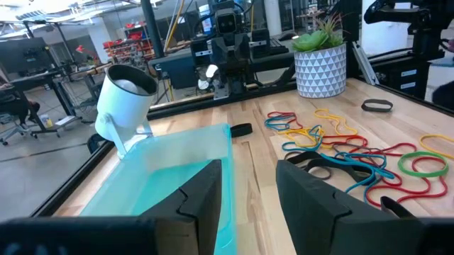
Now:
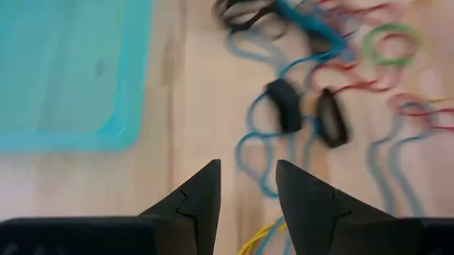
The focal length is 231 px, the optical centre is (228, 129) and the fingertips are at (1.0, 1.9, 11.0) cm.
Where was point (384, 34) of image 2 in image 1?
[413, 159]
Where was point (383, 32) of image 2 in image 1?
[411, 158]
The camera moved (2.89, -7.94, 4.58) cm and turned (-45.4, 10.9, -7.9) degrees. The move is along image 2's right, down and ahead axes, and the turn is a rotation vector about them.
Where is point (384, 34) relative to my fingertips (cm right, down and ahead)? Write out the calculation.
Match in image 1: (413, 159)
Lens distortion: small
With the camera's turn undone = (413, 159) rotated by (45.4, -10.9, 7.9) degrees = (382, -13)
Parallax in y = -13 - 34 = -47 px
Pixels from centre = -13 - 129 = -142 px
Depth = (focal length * move down - pixels from centre * move ahead) / parallax = (231 * (-7.94) - (-142) * 4.58) / (-47) = (-1834.14 - (-650.36)) / (-47) = -1183.78 / (-47) = 25.2 cm
Right of the camera ≈ 17.3 cm
Down from the camera ≈ -10.5 cm
Offset = (right, down, depth) - fingertips = (17.3, -10.5, 25.2) - (1.0, 1.9, 11.0) = (16.3, -12.4, 14.2) cm
Is that point where the fingertips would close? no
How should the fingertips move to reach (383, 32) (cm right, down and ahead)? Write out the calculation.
Match in image 1: (411, 158)
Lens distortion: small
With the camera's turn undone = (411, 158) rotated by (45.4, -10.9, 7.9) degrees = (381, -15)
Parallax in y = -15 - 32 = -47 px
Pixels from centre = -15 - 129 = -144 px
Depth = (focal length * move down - pixels from centre * move ahead) / parallax = (231 * (-7.94) - (-144) * 4.58) / (-47) = (-1834.14 - (-659.52)) / (-47) = -1174.62 / (-47) = 25.0 cm
Right of the camera ≈ 17.0 cm
Down from the camera ≈ -10.6 cm
Offset = (right, down, depth) - fingertips = (17.0, -10.6, 25.0) - (1.0, 1.9, 11.0) = (16.0, -12.5, 14.0) cm
Is that point where the fingertips would close? no
